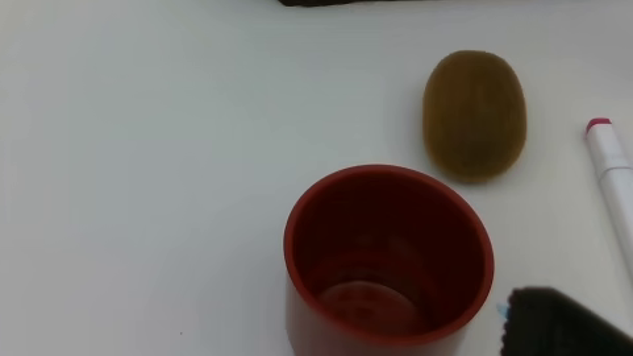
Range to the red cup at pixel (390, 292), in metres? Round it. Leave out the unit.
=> 0.40
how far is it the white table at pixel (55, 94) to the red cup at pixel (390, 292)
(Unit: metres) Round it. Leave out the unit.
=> 0.24
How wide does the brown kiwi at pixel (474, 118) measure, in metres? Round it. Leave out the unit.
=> 0.05
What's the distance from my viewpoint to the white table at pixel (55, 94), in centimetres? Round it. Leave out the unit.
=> 51
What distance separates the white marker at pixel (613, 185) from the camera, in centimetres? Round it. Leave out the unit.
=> 43
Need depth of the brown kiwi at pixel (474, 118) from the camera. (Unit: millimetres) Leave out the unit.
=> 438
